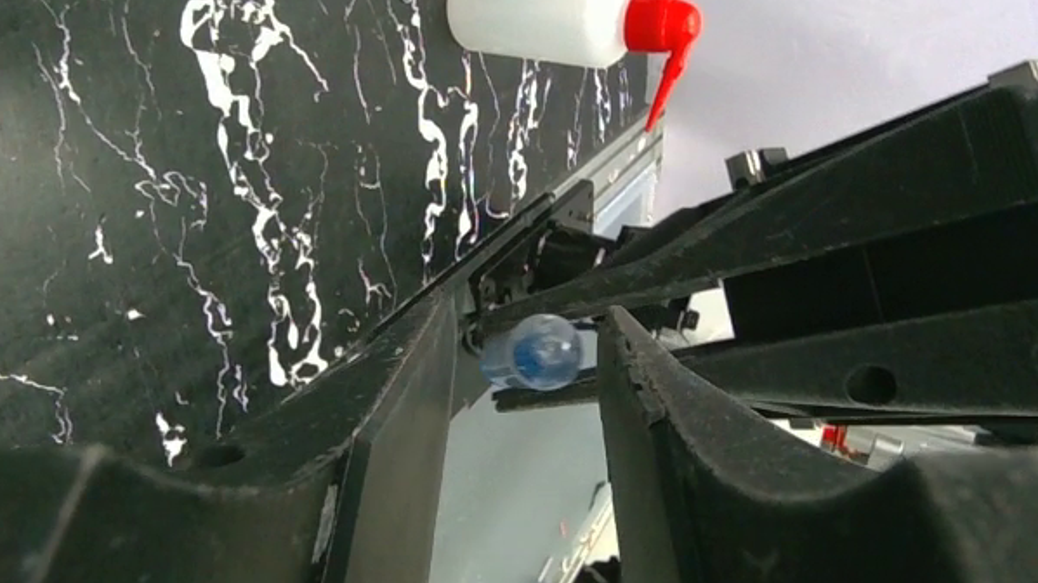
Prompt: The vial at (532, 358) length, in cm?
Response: 2.4 cm

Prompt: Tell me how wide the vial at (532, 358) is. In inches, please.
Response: 0.6 in

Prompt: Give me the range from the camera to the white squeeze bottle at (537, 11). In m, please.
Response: 0.434 m

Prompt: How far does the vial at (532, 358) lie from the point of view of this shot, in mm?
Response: 165 mm

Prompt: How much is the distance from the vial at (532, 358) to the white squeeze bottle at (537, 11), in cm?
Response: 30.5 cm

